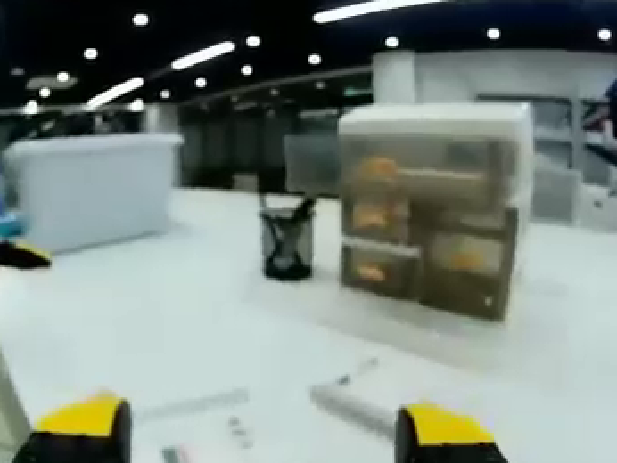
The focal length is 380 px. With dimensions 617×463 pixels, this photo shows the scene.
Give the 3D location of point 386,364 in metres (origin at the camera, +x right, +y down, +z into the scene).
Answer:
(0.069, 0.114, 0.308)

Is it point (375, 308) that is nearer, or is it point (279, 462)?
point (279, 462)

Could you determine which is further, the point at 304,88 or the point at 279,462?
the point at 304,88

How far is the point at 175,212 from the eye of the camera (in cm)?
123.0

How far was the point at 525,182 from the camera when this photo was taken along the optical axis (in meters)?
0.358

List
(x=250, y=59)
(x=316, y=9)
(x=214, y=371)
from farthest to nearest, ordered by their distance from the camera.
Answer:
(x=250, y=59)
(x=316, y=9)
(x=214, y=371)

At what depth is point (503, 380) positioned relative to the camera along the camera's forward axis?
28.5 cm

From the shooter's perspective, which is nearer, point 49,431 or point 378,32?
point 49,431

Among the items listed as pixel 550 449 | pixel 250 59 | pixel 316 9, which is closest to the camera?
pixel 550 449

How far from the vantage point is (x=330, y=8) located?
3.844 metres

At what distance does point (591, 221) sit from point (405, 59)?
155.29 inches

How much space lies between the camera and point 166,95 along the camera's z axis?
19.272 ft

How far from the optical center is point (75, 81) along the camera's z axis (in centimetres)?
508.6

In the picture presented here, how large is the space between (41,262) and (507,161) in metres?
0.495

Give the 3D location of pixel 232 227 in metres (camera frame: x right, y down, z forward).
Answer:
(-0.194, -0.011, 0.954)

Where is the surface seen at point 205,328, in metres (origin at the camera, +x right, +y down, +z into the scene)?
(-0.112, 0.108, 0.397)

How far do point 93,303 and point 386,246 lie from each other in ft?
1.295

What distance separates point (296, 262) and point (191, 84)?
6.028 m

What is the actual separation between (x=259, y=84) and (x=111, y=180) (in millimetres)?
5486

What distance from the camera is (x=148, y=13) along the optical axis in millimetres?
3648

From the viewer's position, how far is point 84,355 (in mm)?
317

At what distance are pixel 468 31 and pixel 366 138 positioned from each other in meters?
5.226

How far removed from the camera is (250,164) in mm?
6009
